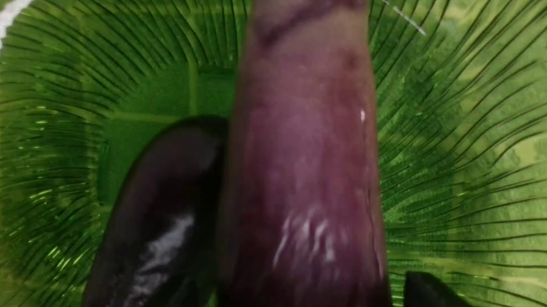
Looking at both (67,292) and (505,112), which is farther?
(67,292)

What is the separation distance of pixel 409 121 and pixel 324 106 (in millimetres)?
57

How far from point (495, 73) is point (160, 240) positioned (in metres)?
0.10

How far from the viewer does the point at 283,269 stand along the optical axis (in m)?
0.10

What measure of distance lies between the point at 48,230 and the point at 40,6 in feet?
0.29

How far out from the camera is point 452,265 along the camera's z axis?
0.16 meters

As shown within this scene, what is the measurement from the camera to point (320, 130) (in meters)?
0.11

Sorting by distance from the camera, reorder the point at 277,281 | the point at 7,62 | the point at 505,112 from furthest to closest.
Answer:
the point at 7,62
the point at 505,112
the point at 277,281

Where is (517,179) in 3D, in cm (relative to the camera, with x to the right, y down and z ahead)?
(6.7, 0.7, 13.9)

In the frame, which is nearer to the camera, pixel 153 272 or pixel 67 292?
pixel 153 272

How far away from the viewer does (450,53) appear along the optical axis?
14.2 centimetres

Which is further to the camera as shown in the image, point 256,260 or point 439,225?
point 439,225

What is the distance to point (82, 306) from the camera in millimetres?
161

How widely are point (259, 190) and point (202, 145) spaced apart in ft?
0.16

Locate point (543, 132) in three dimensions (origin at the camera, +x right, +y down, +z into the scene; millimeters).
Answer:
(69, -5, 129)

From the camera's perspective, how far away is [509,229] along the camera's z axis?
143 millimetres

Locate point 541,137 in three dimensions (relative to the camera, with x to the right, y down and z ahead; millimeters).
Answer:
(69, -4, 129)

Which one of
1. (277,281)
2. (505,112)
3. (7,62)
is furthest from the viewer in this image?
(7,62)

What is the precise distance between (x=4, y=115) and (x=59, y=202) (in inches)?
1.56

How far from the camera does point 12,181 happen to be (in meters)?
0.21

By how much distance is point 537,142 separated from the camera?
0.13 metres

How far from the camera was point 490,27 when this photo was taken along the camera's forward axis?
0.424 ft

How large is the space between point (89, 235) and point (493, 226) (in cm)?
15.4
